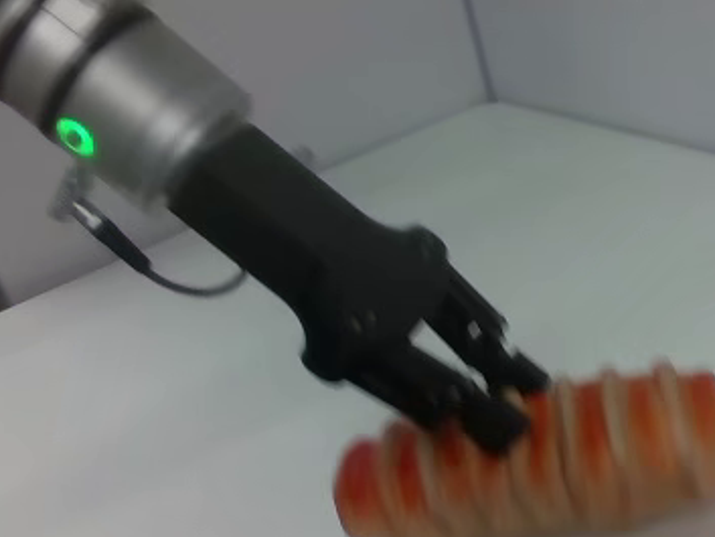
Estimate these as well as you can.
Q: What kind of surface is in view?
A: A plain white surface
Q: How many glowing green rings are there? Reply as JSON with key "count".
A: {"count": 1}
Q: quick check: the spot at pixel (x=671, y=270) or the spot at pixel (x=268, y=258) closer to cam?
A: Looks like the spot at pixel (x=268, y=258).
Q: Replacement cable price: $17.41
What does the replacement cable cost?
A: The replacement cable costs $17.41.
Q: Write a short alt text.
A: A black robotic gripper on a silver arm reaches a red and tan striped object on a white surface.
